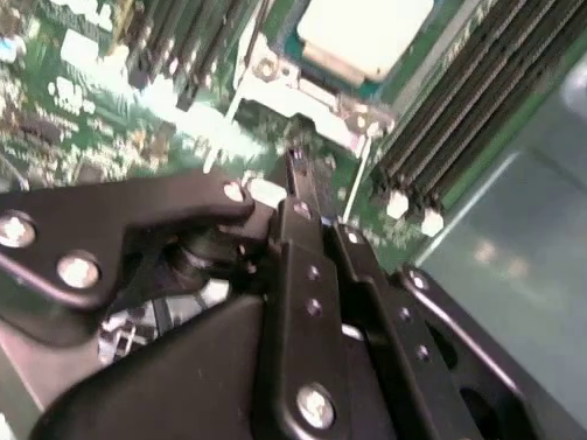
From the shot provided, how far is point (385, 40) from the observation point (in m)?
0.182

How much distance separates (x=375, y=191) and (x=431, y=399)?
0.139 m

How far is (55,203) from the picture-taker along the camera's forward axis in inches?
3.08

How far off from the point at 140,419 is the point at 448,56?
7.30 inches

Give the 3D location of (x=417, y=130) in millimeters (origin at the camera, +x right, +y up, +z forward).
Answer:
(55, 40, 209)

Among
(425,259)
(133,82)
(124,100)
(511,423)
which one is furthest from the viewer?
(425,259)

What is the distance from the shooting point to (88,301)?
0.066 m

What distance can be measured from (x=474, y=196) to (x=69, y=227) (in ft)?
0.637

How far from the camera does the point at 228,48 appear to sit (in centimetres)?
18.6

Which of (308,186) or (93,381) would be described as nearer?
(93,381)

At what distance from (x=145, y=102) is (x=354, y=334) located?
0.145 metres

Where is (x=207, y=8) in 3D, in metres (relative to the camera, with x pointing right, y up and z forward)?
(-0.034, 0.083, 0.176)

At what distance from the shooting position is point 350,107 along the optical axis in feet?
0.653

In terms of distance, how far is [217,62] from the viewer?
0.189 m

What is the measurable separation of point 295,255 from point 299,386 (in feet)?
0.120

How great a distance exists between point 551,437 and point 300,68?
15.0 centimetres

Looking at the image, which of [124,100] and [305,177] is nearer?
[305,177]

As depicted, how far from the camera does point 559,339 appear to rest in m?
0.159

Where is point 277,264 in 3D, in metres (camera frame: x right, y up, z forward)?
(-0.004, -0.009, 0.097)

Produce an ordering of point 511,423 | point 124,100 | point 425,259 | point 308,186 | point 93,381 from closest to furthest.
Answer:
point 93,381, point 511,423, point 308,186, point 124,100, point 425,259

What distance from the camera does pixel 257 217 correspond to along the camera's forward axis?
0.404 ft

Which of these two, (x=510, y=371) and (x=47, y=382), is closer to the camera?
(x=47, y=382)

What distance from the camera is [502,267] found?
193mm
